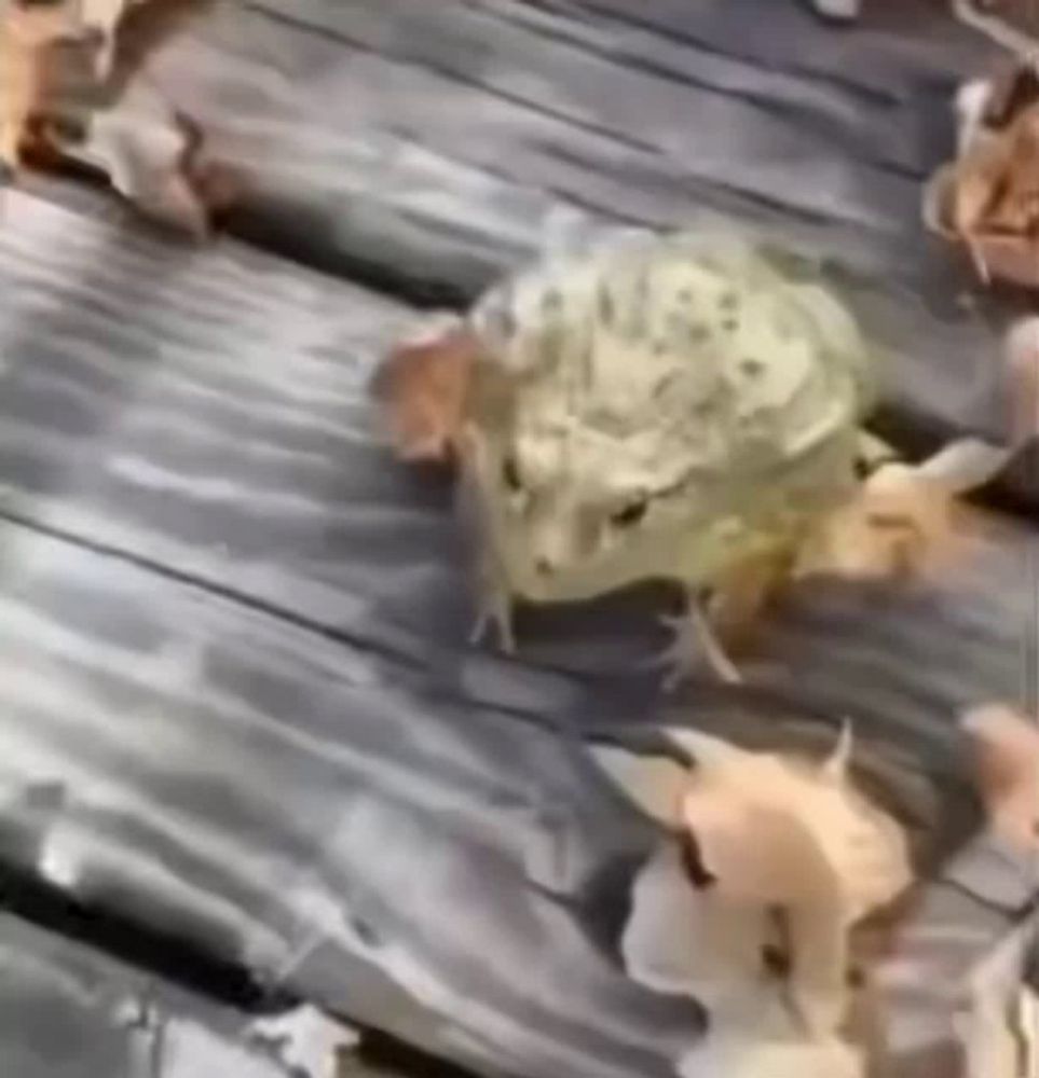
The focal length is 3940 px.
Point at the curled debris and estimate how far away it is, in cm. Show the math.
Position in the image: (755, 885)
Opposite edges: (720, 740), (794, 1053)
Span in the image = √((794 − 720)² + (1053 − 740)²) = 322 px
True span ≈ 5.0 cm
Distance = focal length × true span ÷ span in the image = 3940 × 5.0 ÷ 322 = 61.2 cm
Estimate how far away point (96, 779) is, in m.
0.64
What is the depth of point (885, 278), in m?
0.67
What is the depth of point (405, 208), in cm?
68.4
